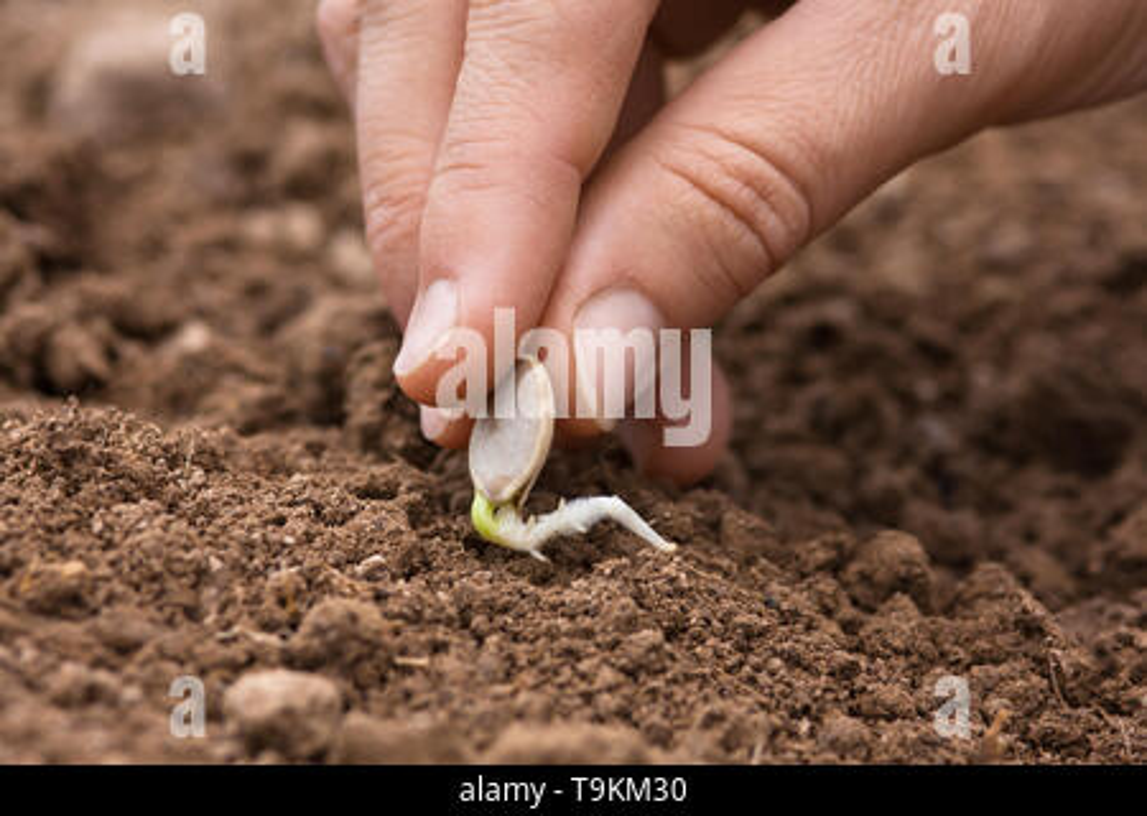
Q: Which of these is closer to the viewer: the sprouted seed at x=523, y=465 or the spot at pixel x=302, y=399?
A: The sprouted seed at x=523, y=465 is the nearer one.
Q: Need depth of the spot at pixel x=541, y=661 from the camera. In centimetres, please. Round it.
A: 18 cm from the camera.
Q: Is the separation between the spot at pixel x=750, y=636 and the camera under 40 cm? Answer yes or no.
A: yes
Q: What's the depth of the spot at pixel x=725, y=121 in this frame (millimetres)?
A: 202 mm or so.
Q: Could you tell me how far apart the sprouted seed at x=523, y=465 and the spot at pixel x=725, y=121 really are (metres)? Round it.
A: About 0.05 m, straight-line.
